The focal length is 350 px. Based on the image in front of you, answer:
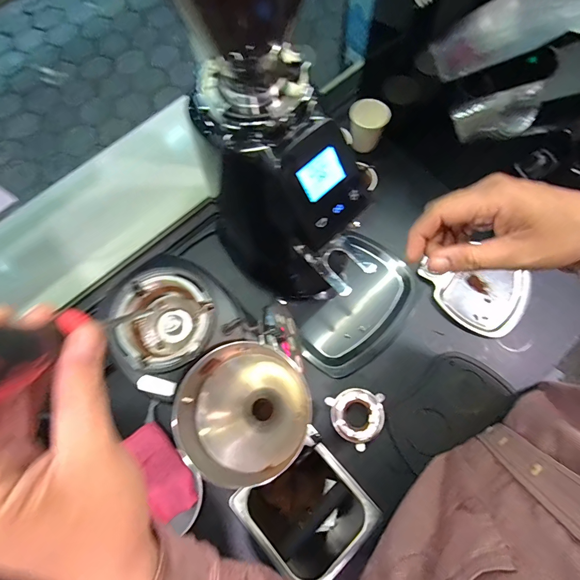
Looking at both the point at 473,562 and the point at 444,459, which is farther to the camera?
the point at 444,459

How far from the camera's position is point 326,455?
543 millimetres

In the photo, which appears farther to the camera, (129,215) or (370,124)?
(129,215)

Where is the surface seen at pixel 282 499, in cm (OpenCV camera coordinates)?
(-1.3, 36.0, 59.7)

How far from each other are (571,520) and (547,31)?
517 mm

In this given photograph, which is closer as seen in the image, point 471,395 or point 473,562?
point 473,562

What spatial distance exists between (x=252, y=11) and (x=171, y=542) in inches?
14.94

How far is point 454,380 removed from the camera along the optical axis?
571mm

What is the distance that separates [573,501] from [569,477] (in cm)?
2.7

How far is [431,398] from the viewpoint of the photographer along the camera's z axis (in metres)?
0.562

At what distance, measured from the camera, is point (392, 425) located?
1.809ft

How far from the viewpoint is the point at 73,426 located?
0.166 meters

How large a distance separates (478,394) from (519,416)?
143 mm

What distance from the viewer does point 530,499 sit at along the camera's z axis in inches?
11.21

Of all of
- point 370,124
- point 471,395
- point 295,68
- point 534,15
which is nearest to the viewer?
point 295,68

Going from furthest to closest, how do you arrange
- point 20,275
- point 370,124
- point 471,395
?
point 20,275
point 370,124
point 471,395

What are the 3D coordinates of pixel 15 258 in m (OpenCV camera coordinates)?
(-0.548, -0.063, 0.693)

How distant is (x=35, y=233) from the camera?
27.38 inches

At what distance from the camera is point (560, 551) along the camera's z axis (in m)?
0.224

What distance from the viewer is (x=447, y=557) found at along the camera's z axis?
0.994 ft

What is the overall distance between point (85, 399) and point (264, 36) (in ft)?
0.965

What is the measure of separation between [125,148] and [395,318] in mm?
637

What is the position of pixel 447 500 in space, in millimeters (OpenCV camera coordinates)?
(180, 240, 396)
